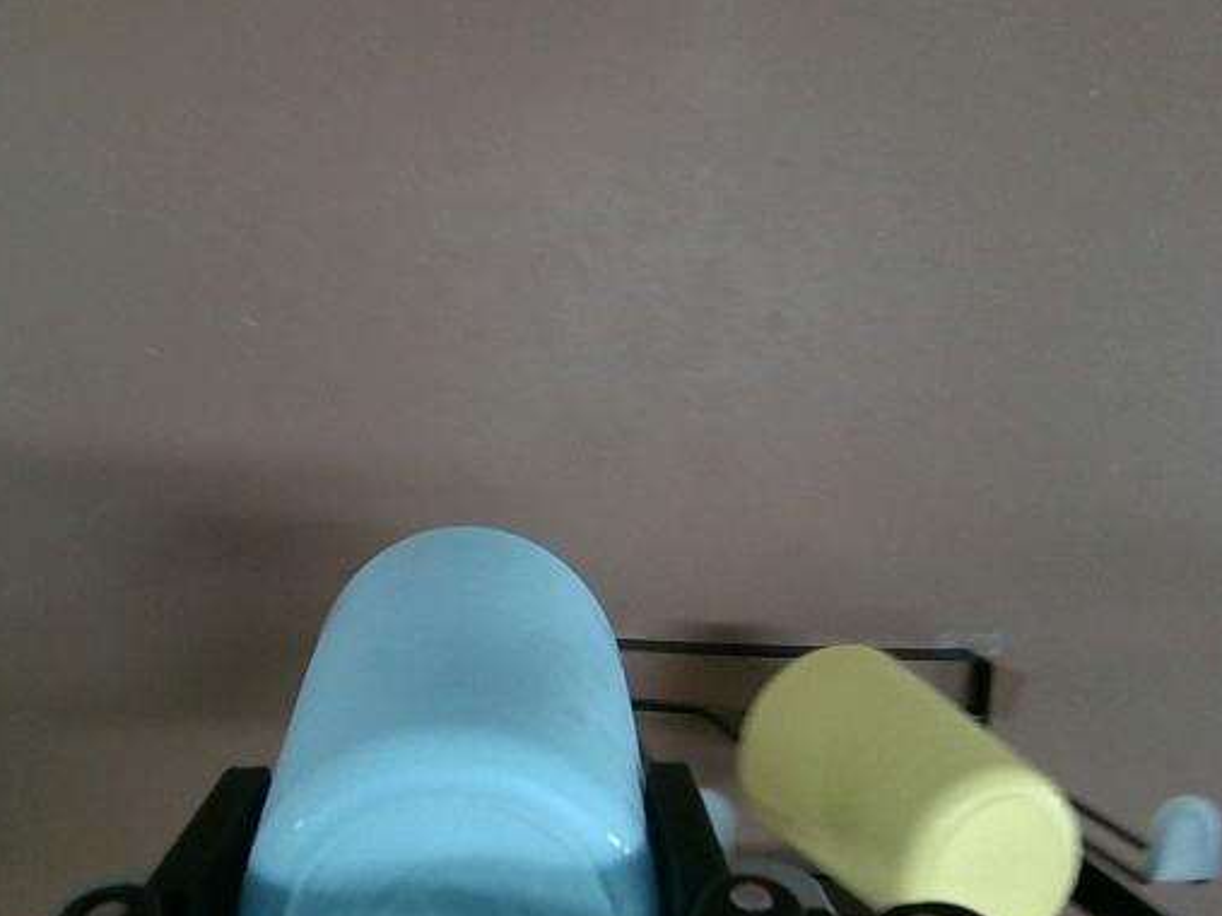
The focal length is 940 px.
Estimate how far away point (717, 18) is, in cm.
38.8
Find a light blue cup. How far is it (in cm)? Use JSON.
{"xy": [449, 864], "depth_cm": 12.0}
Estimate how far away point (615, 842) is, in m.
0.123
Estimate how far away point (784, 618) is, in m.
0.416
